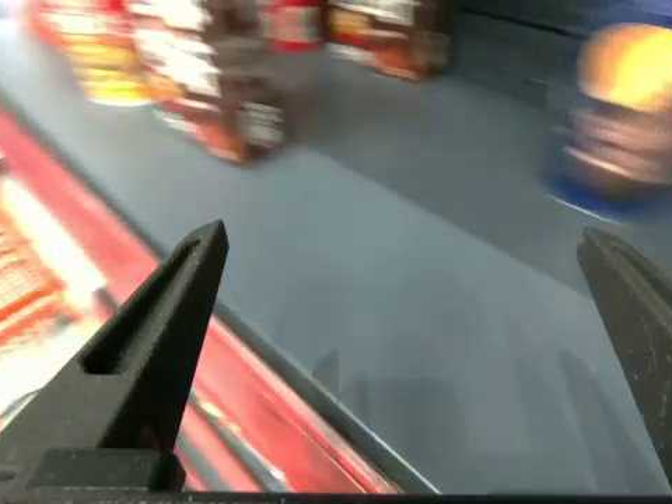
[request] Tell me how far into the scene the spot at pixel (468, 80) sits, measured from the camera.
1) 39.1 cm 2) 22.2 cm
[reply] 1) 39.1 cm
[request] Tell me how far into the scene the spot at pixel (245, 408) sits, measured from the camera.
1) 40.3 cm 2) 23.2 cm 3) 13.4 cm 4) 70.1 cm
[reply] 2) 23.2 cm
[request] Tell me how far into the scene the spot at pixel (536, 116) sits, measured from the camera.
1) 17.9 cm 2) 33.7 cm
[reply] 2) 33.7 cm
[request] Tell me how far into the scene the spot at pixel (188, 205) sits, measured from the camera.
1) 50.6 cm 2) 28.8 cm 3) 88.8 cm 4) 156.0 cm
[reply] 2) 28.8 cm
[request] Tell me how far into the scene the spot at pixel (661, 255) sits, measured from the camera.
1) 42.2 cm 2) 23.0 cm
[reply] 2) 23.0 cm
